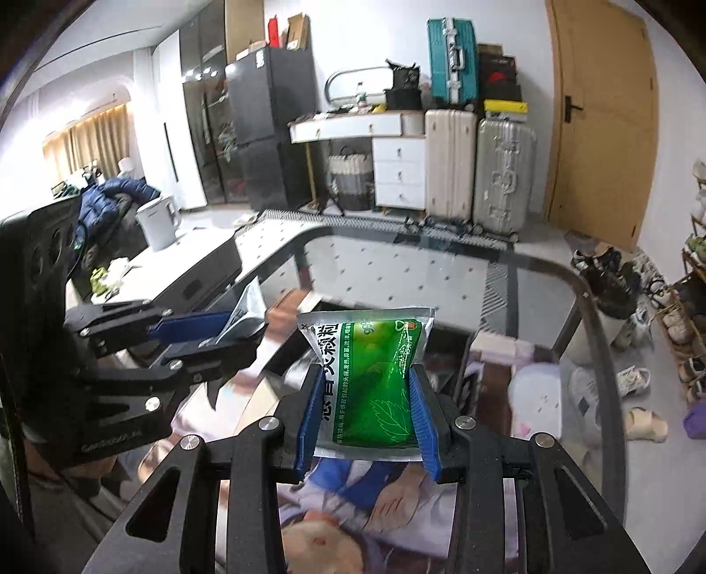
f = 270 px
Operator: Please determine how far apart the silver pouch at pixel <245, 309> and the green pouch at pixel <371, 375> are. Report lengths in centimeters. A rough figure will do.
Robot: around 9 centimetres
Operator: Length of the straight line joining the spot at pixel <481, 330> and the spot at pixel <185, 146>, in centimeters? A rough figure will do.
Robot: around 320 centimetres
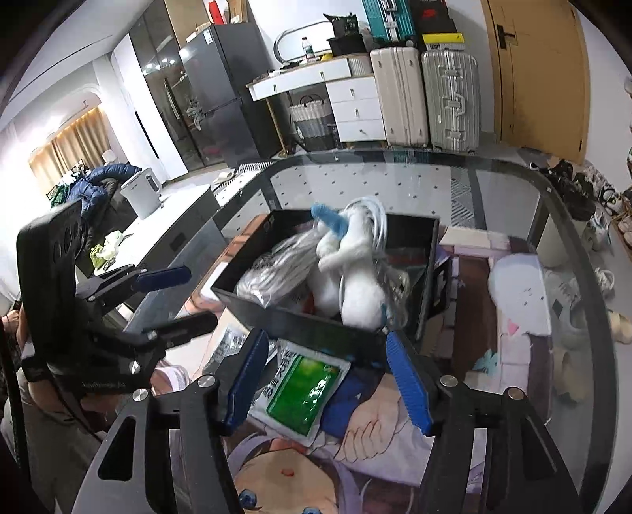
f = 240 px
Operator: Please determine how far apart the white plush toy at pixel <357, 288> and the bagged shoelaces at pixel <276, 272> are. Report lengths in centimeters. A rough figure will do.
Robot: around 7 centimetres
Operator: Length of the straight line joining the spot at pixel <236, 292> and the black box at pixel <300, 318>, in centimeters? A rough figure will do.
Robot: around 8 centimetres
